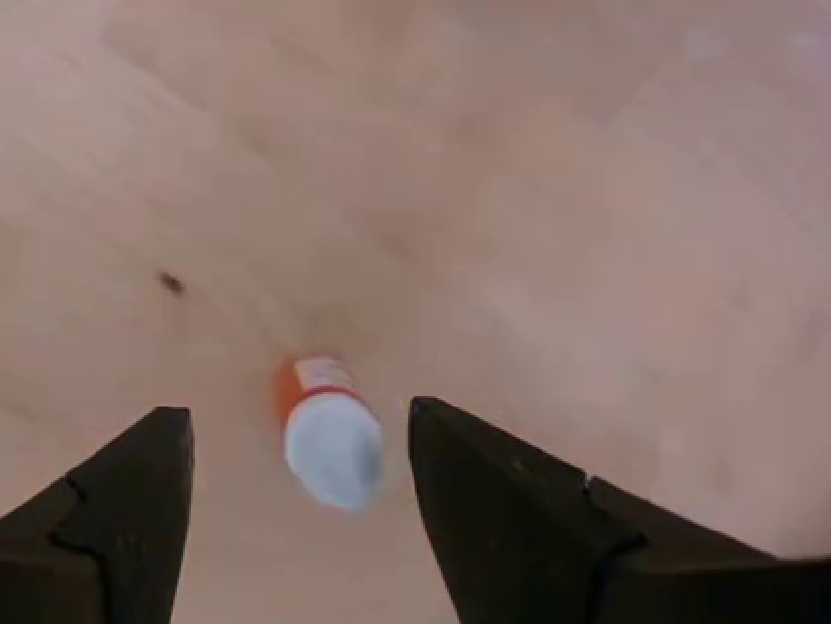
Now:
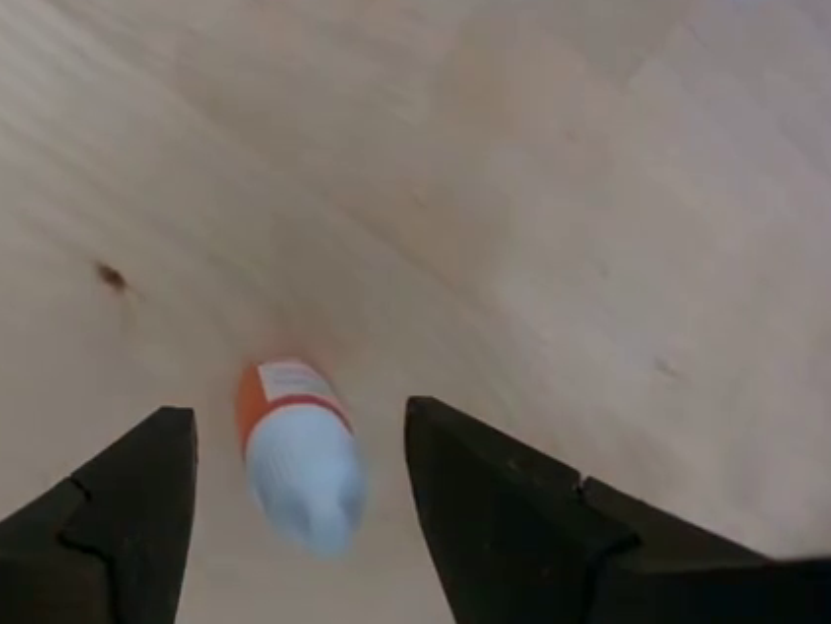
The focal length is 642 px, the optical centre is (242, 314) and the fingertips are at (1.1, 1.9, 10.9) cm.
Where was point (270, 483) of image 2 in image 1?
[304, 460]
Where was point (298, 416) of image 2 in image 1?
[329, 403]
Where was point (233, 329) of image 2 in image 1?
[272, 330]
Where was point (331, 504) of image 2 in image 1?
[356, 479]
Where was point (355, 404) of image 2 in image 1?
[375, 395]
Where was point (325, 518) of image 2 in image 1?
[351, 490]
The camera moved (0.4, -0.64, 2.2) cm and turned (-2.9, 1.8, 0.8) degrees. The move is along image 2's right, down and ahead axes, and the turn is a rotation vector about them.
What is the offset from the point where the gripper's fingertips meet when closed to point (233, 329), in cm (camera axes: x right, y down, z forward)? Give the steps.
Same point in image 1: (272, 330)
Lens distortion: small
With the camera's turn undone = (272, 330) rotated by (2.9, -1.8, -0.8) degrees = (252, 297)
Parallax in y = 297 − 329 = -32 px
Pixels from centre = 297 − 314 = -17 px
Depth = (focal length × move down − pixels from centre × move ahead) ÷ parallax = (642 × (-0.64) − (-17) × 2.2) ÷ (-32) = (-410.88 − (-37.4)) ÷ (-32) = -373.48 ÷ (-32) = 11.7 cm
Right of the camera = (x − centre x) × depth ÷ focal length = (233 − 242) × 11.7 ÷ 642 = -0.2 cm
Down from the camera = (y − centre y) × depth ÷ focal length = (329 − 314) × 11.7 ÷ 642 = 0.3 cm
From the fingertips = (right, down, depth) − fingertips = (-0.2, 0.3, 11.7) − (1.1, 1.9, 10.9) = (-1.3, -1.6, 0.8) cm
Between the fingers? maybe
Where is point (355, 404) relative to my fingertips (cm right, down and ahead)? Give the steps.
Same point in image 1: (375, 395)
Lens distortion: small
With the camera's turn undone = (375, 395) rotated by (2.9, -1.8, -0.8) degrees = (354, 360)
Parallax in y = 360 − 404 = -44 px
Pixels from centre = 360 − 314 = 46 px
Depth = (focal length × move down − pixels from centre × move ahead) ÷ parallax = (642 × (-0.64) − 46 × 2.2) ÷ (-44) = (-410.88 − 101.2) ÷ (-44) = -512.08 ÷ (-44) = 11.6 cm
Right of the camera = (x − centre x) × depth ÷ focal length = (355 − 242) × 11.6 ÷ 642 = 2.0 cm
Down from the camera = (y − centre y) × depth ÷ focal length = (404 − 314) × 11.6 ÷ 642 = 1.6 cm
From the fingertips = (right, down, depth) − fingertips = (2.0, 1.6, 11.6) − (1.1, 1.9, 10.9) = (0.9, -0.3, 0.7) cm
Between the fingers? maybe
